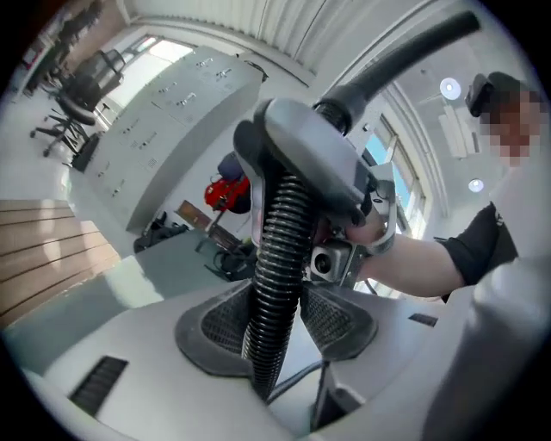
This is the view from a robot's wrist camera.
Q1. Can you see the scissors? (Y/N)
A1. N

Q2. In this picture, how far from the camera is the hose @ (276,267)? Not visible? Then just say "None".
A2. 81 millimeters

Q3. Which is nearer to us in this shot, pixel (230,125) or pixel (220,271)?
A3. pixel (220,271)

